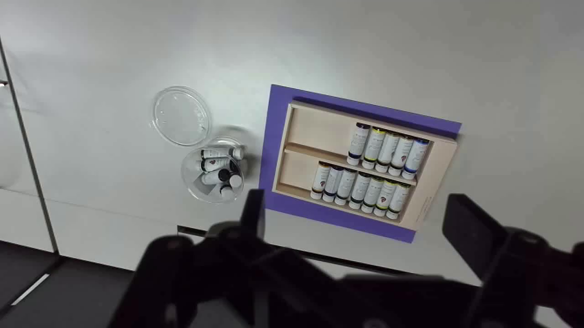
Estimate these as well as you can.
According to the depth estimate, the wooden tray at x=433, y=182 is 0.58 meters from the camera.
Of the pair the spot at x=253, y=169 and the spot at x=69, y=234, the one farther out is the spot at x=69, y=234.
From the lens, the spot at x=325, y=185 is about 0.62 meters away.
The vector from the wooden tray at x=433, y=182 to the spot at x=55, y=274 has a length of 0.92 meters.
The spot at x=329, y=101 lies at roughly 0.58 meters from the camera.
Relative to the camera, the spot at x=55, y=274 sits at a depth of 0.84 meters.
